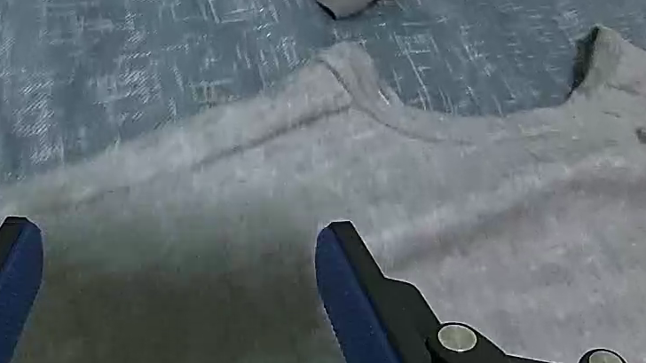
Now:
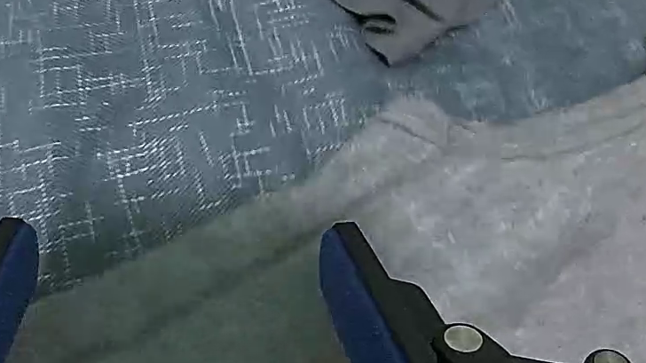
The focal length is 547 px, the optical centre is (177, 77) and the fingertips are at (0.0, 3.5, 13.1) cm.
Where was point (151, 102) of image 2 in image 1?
[133, 41]
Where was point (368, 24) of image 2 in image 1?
out of view
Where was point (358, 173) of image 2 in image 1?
[286, 102]
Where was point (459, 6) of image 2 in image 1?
out of view
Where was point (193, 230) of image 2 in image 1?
[162, 139]
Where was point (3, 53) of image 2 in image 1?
[10, 1]
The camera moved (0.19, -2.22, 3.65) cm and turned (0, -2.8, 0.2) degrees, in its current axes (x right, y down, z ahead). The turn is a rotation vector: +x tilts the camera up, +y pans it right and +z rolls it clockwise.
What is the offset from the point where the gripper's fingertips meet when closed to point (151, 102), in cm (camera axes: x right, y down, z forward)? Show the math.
Match in image 1: (133, 41)
Lens distortion: small
With the camera's turn undone = (133, 41) rotated by (0, 2.8, -0.2) degrees = (160, 41)
Disparity in y = 41 − 102 = -61 px
Pixels from centre = 41 − 77 = -36 px
Depth = (focal length × move down − pixels from centre × move ahead) / disparity = (547 × (-2.22) − (-36) × 3.65) / (-61) = (-1214.34 − (-131.4)) / (-61) = -1082.94 / (-61) = 17.8 cm
Right of the camera = (x − centre x) × depth / focal length = (151 − 177) × 17.8 / 547 = -0.8 cm
Down from the camera = (y − centre y) × depth / focal length = (102 − 77) × 17.8 / 547 = 0.8 cm
Offset = (right, down, depth) − fingertips = (-0.8, 0.8, 17.8) − (0.0, 3.5, 13.1) = (-0.8, -2.7, 4.7) cm
If I closed now, would that point be between the fingertips? no
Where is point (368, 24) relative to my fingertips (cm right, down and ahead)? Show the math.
Match in image 1: out of view, so can't triangulate
Depth by eye ≈ 20.7 cm
Right of the camera ≈ 7.6 cm
Down from the camera ≈ -2.1 cm
Offset = (right, down, depth) − fingertips = (7.6, -2.1, 20.7) − (0.0, 3.5, 13.1) = (7.6, -5.6, 7.6) cm
If I closed now, would that point be between the fingertips? no
